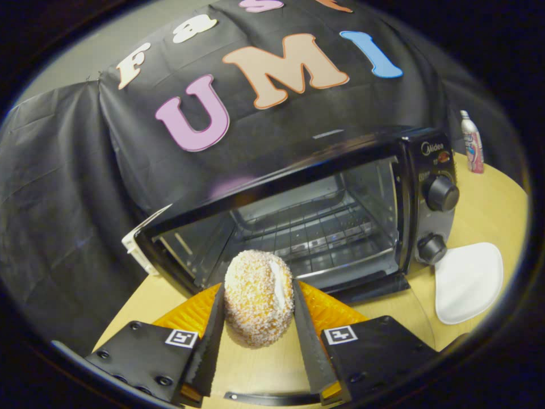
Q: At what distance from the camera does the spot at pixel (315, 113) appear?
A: 51.4 centimetres
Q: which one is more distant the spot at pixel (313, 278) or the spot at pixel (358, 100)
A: the spot at pixel (358, 100)
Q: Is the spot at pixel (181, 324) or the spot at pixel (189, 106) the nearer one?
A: the spot at pixel (181, 324)
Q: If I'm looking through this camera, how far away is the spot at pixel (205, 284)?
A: 21.1 centimetres
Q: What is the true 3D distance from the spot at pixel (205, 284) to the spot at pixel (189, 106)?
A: 66.2 centimetres
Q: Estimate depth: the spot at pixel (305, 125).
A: 54.0 centimetres
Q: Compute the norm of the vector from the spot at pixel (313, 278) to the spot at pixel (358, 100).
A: 60.5 centimetres
